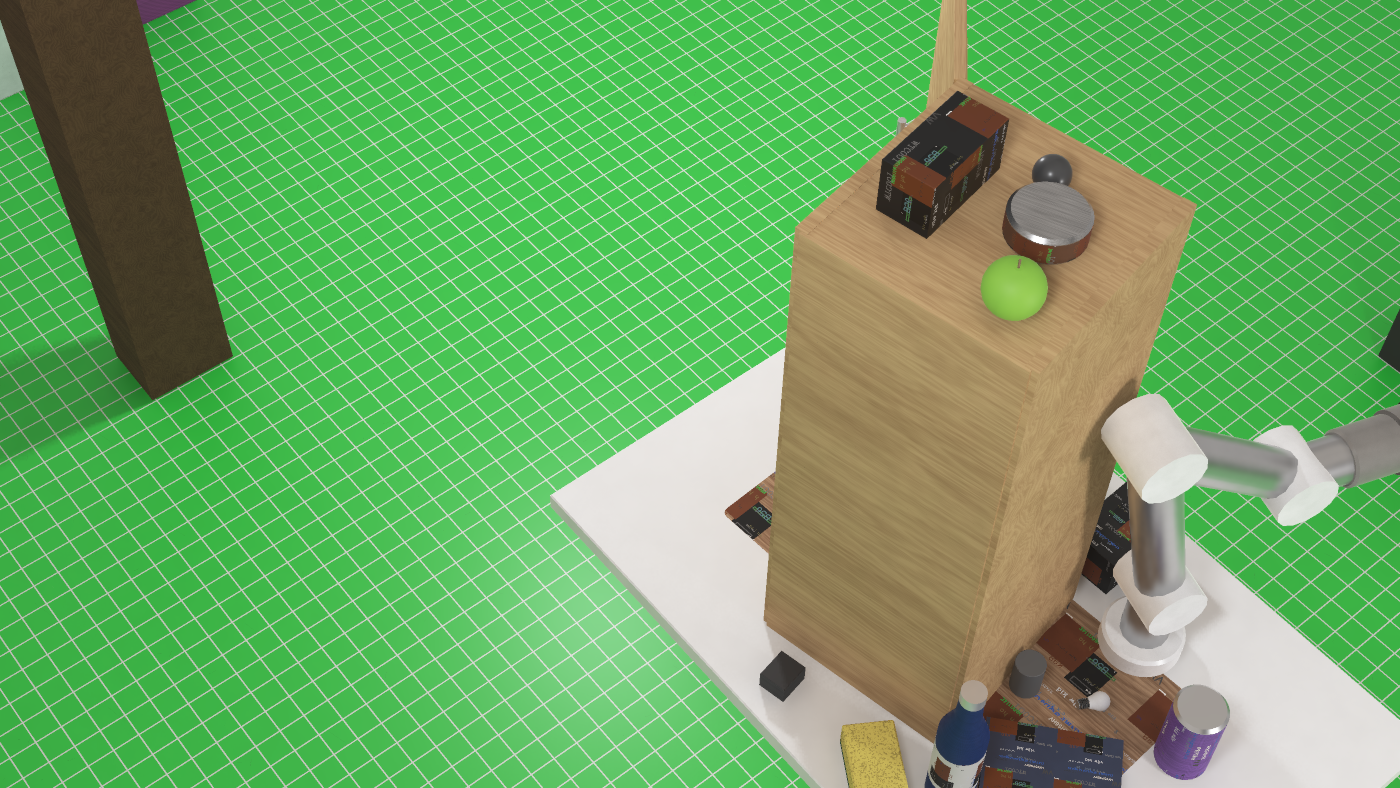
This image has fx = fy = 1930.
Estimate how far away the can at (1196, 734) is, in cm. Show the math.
Real span ≈ 6.4 cm
Endpoints: (1165, 720), (1217, 744)
Apparent span = √((1217 - 1165)² + (744 - 720)²) = 57 px
Depth = focal length × real span / apparent span = 1930 × 6.4 / 57 = 216.7 cm
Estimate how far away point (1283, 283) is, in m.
3.730
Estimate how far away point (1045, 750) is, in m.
2.324
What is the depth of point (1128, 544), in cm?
245.4
